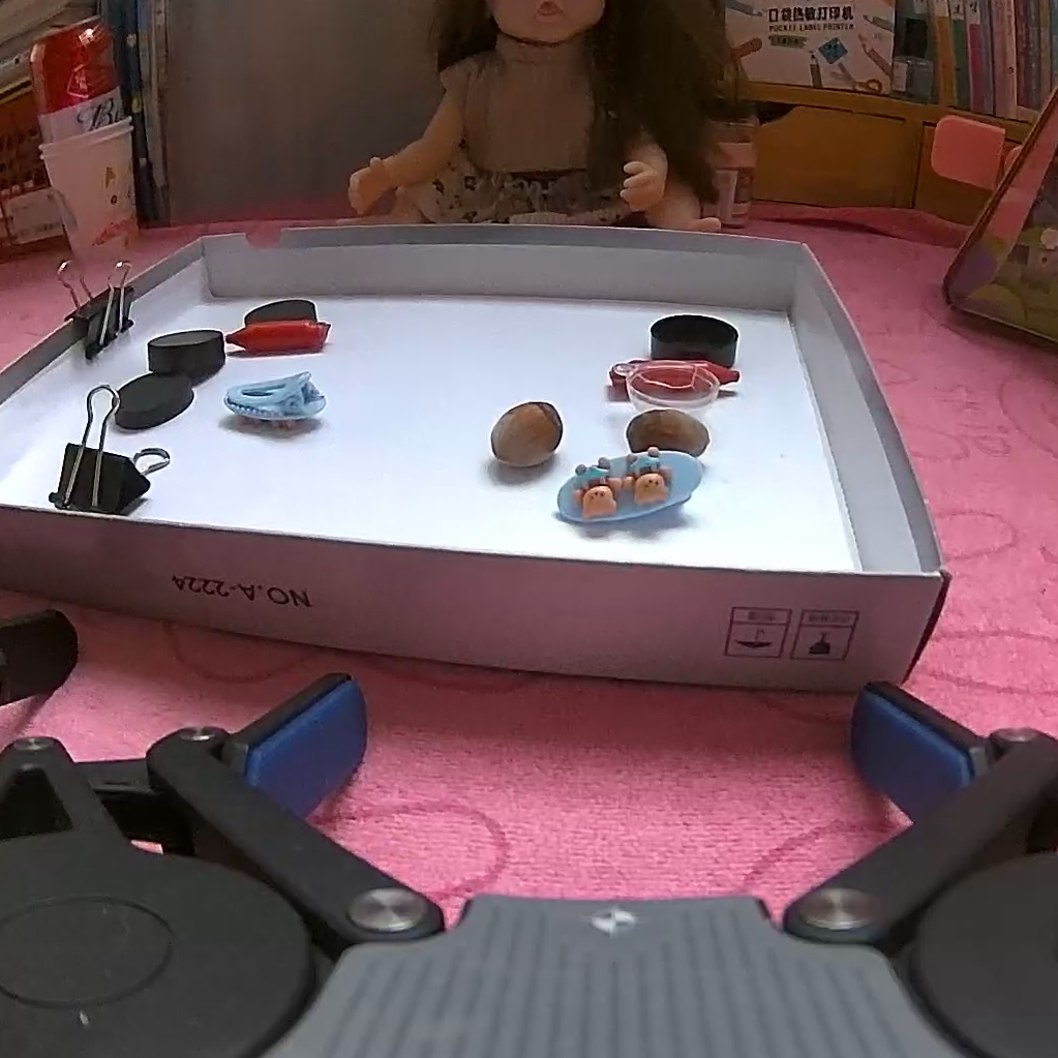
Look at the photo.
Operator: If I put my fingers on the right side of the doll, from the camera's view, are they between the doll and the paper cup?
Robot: no
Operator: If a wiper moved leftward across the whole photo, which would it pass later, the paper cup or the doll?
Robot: the paper cup
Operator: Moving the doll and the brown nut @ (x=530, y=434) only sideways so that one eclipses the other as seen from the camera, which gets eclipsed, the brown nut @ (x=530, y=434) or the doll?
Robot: the doll
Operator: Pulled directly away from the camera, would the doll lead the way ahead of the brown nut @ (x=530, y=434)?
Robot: yes
